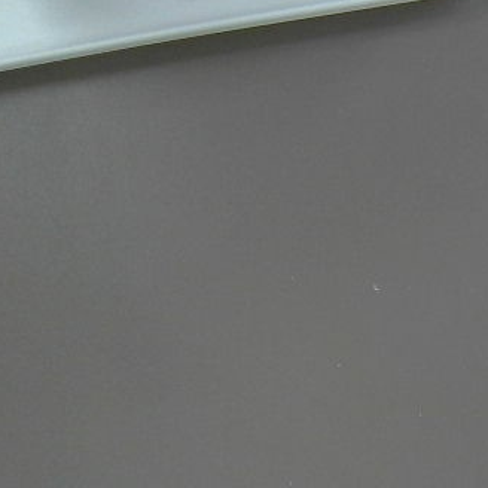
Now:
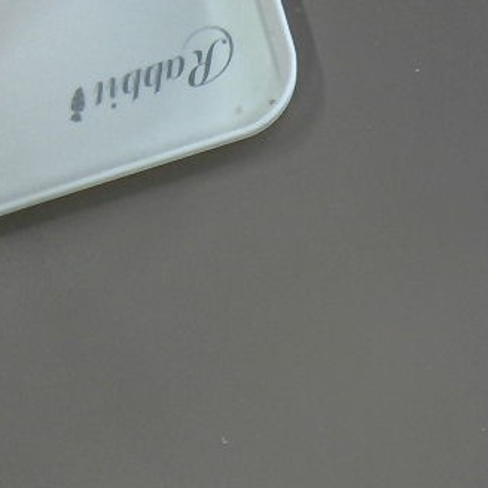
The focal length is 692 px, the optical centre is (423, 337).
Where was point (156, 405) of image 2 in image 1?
[315, 244]
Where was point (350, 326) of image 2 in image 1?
out of view
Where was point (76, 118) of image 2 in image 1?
out of view
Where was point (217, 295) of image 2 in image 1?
[389, 146]
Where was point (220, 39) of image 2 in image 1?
out of view
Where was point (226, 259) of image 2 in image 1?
[402, 113]
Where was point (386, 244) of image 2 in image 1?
out of view
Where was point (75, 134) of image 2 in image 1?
out of view
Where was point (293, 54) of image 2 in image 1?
out of view
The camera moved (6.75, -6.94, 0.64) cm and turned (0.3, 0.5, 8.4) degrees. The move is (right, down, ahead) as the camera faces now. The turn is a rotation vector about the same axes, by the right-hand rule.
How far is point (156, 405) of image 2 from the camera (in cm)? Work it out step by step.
Same point in image 1: (315, 244)
Lens distortion: small
Corrected for the turn = (315, 244) rotated by (-0.3, -0.5, -8.4) degrees = (297, 265)
Parallax in x = 297 − 156 = 141 px
Pixels from centre = 297 − 423 = -126 px
Depth = (focal length × move right − pixels from centre × move ahead) ÷ parallax = (692 × 6.75 − (-126) × 0.64) ÷ 141 = (4671 − (-80.64)) ÷ 141 = 4751.64 ÷ 141 = 33.7 cm
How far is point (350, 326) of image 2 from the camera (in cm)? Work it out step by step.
Same point in image 1: out of view, so can't triangulate
Estimated depth ≈ 33.8 cm
